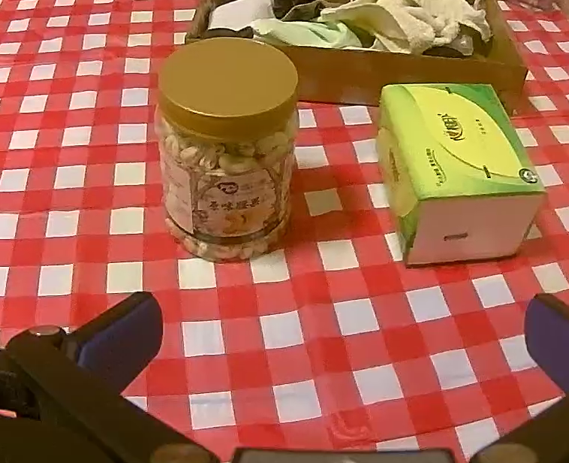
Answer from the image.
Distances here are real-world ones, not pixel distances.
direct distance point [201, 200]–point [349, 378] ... 155 mm
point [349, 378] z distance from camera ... 363 mm
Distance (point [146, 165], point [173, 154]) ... 132 mm
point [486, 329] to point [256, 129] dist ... 218 mm
